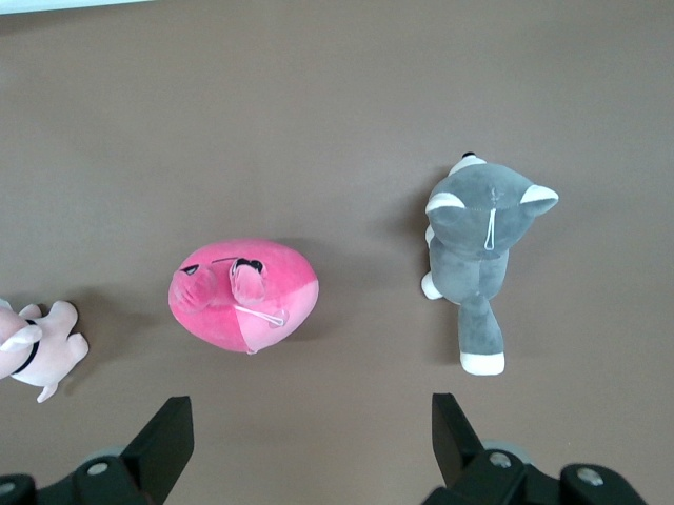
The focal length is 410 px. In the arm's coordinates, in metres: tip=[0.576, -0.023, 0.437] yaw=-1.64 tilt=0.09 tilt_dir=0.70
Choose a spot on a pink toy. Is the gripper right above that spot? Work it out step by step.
Pink toy: pixel (242, 294)
Going straight down, the gripper lands at: (347, 277)
Error right in the image ~ -0.102 m
Error up in the image ~ 0.006 m (as if seen from straight overhead; perspective puts the point's pixel below the landing spot)
Image right, in the arm's axes = (cos(yaw), sin(yaw)) = (cos(-1.64), sin(-1.64)) = (-0.069, -0.998)
Image up, in the arm's axes = (-sin(yaw), cos(yaw)) = (0.998, -0.069)
Move = error right * image right + error up * image up = -0.102 * (-0.069, -0.998) + 0.006 * (0.998, -0.069) = (0.013, 0.101) m
New position = tip + move = (0.576, -0.023) + (0.013, 0.101) = (0.589, 0.078) m
Distance to move = sqrt(0.013**2 + 0.101**2) = 0.102 m
Lined up (within 0.02 m)? 0.102 >= 0.02, so no
